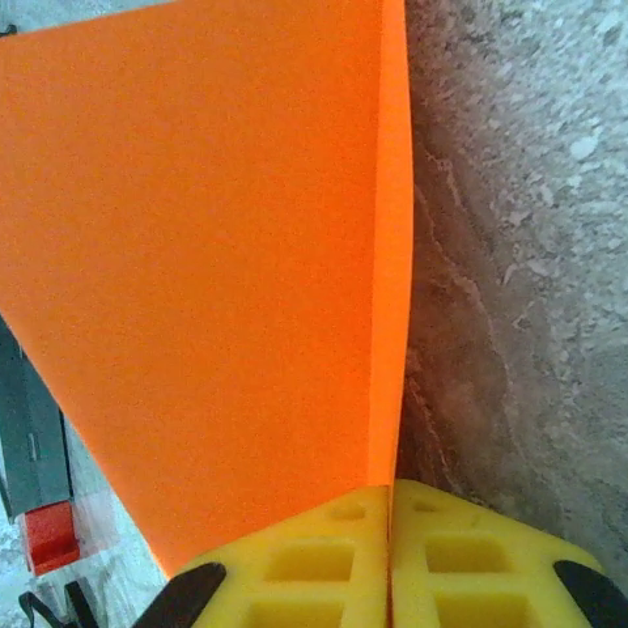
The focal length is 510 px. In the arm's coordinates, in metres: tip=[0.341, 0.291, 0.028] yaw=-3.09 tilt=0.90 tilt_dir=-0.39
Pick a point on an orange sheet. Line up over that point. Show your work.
Orange sheet: pixel (190, 166)
Spot straight below the gripper: (428, 491)
Error right in the picture ≈ -0.040 m
Error up in the picture ≈ 0.065 m
Picture right, in the arm's axes = (cos(yaw), sin(yaw)) = (cos(-3.09), sin(-3.09)) = (-0.999, -0.052)
Picture up, in the arm's axes = (-sin(yaw), cos(yaw)) = (0.052, -0.999)
Move = error right × picture right + error up × picture up = -0.040 × (-0.999, -0.052) + 0.065 × (0.052, -0.999) = (0.043, -0.063) m
New position = tip + move = (0.341, 0.291) + (0.043, -0.063) = (0.384, 0.228) m
Length of the move = √(0.043² + (-0.063)²) = 0.076 m
Lined up to begin with (within 0.02 m)? 0.076 ≥ 0.02, so no
